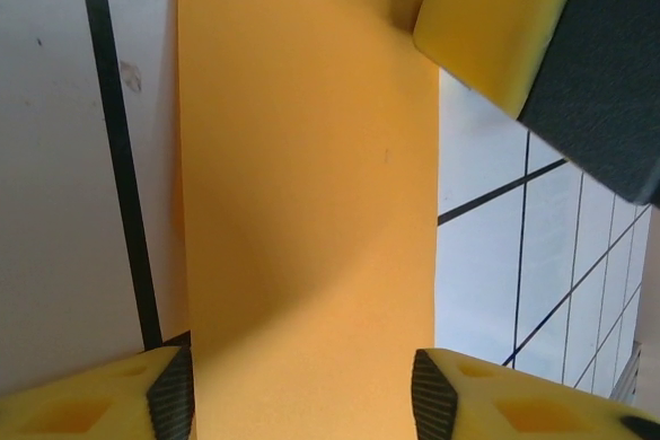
What planar nudge makes the fingers point straight at the sheet @ (310, 158)? Spell it out.
Right: two millimetres, then up: thirty-two millimetres.
Tell me the along-axis distance from the gripper's tips to the sheet @ (310, 158). Spell it out.
Forty millimetres.
